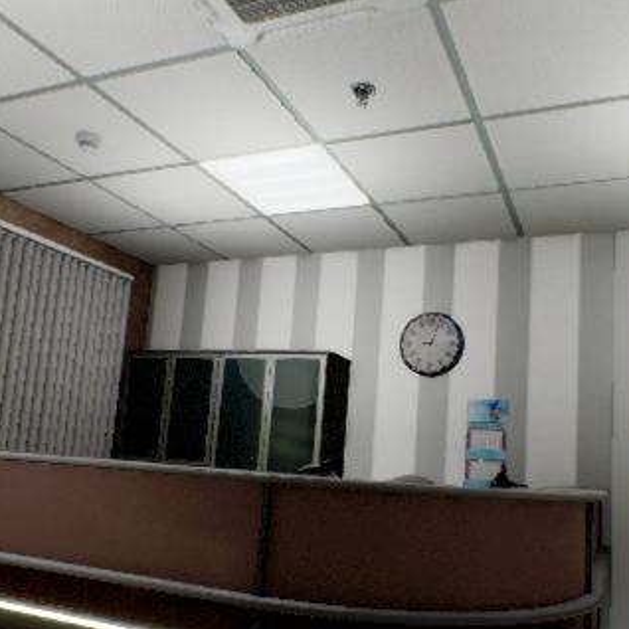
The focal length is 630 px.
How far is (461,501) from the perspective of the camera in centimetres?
218

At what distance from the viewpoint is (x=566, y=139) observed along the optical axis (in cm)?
389

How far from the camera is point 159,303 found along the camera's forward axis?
23.3 feet

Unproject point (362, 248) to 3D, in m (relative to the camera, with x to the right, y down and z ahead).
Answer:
(0.47, -0.59, 6.08)

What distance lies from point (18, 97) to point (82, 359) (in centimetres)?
266

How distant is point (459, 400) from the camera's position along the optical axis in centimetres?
540

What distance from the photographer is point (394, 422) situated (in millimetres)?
5606

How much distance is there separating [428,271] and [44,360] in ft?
11.5

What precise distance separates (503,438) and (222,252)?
3310 mm

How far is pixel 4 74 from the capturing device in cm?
379

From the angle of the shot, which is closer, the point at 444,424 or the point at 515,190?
the point at 515,190

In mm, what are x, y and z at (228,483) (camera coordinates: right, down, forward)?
(-317, 640, 2320)

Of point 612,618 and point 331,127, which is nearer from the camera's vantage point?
point 331,127

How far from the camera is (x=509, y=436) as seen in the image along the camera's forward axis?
515 cm

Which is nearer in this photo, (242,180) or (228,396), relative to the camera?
(242,180)

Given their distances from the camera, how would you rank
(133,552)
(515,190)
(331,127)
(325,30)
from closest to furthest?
1. (133,552)
2. (325,30)
3. (331,127)
4. (515,190)

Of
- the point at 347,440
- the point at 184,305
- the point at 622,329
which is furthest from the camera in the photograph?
the point at 184,305

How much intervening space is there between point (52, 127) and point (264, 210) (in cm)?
170

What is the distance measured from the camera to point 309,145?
4.29 m

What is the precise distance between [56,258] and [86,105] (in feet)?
7.27

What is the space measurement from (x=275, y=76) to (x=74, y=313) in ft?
11.4

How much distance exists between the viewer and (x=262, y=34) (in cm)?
315

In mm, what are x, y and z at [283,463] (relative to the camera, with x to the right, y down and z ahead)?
(-256, 1311, 5370)
